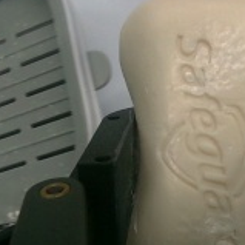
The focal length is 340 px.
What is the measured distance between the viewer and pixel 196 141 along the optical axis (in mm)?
79

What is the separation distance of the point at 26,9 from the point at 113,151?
125mm

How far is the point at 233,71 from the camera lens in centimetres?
7.8

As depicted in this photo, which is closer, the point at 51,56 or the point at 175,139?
the point at 175,139

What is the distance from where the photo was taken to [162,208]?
8.2cm

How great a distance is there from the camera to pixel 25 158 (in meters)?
0.171

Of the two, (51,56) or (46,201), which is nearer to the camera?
(46,201)

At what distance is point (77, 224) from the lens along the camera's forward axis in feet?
0.210

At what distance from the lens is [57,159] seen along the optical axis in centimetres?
16.4

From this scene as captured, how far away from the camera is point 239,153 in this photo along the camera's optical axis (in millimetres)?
77

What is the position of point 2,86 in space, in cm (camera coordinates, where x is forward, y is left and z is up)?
(18.1, 5.8, 1.7)

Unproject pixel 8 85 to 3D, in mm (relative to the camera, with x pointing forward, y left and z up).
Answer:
(180, 55, 18)

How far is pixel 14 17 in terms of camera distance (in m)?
0.183

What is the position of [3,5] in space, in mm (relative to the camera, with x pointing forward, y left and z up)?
(186, 58, 59)

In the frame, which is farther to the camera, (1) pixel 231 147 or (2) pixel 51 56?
(2) pixel 51 56

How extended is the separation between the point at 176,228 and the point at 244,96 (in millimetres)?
36

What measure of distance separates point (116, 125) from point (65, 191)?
26mm

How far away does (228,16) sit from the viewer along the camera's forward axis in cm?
7.9

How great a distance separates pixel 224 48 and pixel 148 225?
4.8 centimetres

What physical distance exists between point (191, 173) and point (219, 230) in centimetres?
1.6

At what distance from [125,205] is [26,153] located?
0.323 ft
